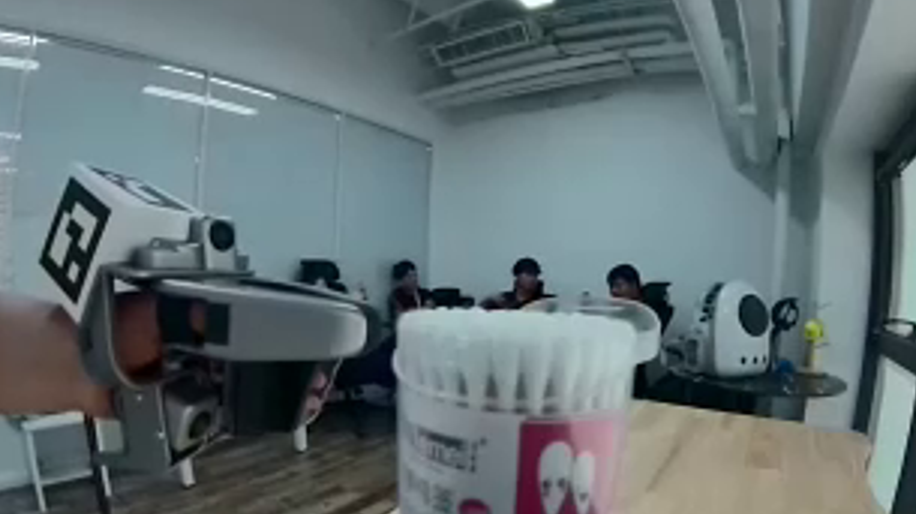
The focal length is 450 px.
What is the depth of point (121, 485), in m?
1.837
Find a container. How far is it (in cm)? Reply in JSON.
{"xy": [512, 467], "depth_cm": 7.4}
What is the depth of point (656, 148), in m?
3.463
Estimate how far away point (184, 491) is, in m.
1.928
